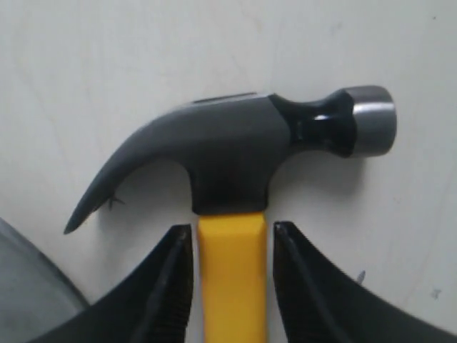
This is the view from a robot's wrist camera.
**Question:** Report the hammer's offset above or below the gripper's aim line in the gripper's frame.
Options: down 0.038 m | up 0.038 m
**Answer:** up 0.038 m

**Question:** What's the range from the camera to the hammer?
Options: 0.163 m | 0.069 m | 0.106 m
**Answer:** 0.106 m

